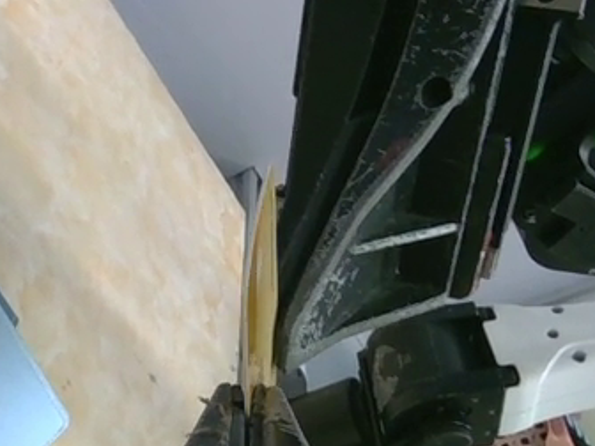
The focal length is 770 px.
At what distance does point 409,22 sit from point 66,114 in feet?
0.874

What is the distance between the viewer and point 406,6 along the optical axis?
213mm

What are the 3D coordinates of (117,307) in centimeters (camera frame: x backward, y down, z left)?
(-38.9, 4.4, 9.3)

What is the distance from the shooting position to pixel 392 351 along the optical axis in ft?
1.491

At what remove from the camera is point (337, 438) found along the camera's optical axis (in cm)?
46.1

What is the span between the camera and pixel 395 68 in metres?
0.210

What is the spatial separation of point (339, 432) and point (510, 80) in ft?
0.943

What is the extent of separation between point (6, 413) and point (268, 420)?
0.504 ft

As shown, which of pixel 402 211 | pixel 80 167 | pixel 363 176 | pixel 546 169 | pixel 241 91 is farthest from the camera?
pixel 241 91

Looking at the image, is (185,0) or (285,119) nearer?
(185,0)

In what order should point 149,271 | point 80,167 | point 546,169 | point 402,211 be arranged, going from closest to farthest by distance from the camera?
point 402,211 < point 546,169 < point 80,167 < point 149,271

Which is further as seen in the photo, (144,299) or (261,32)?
(261,32)

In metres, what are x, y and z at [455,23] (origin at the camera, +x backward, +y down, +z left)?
(-0.205, -0.051, -0.040)

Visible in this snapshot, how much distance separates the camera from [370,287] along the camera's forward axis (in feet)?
0.707

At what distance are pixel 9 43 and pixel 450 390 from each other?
30.2 cm

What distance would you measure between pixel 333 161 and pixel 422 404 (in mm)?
265

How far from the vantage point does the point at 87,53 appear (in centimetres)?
49.1

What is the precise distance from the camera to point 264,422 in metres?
0.117

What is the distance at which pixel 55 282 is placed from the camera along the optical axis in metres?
0.345

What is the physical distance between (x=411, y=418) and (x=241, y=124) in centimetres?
35.7

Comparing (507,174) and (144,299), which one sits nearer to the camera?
(507,174)

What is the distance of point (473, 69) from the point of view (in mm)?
204

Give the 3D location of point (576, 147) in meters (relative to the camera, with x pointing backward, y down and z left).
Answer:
(-0.314, -0.029, -0.110)
